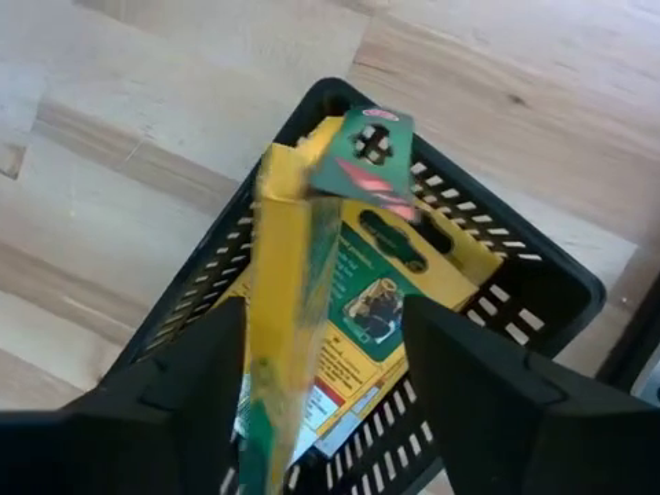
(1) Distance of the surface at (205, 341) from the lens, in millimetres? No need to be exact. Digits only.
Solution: 77
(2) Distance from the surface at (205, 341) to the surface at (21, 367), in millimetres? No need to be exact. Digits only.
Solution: 205
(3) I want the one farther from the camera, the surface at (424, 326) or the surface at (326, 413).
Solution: surface at (326, 413)
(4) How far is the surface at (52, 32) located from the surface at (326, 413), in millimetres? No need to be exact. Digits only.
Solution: 211
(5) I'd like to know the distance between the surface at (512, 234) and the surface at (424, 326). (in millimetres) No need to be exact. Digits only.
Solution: 70
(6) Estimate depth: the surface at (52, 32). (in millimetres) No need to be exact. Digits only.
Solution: 194
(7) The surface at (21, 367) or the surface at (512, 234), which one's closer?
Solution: surface at (512, 234)
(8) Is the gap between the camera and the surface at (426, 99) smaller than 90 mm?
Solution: No.
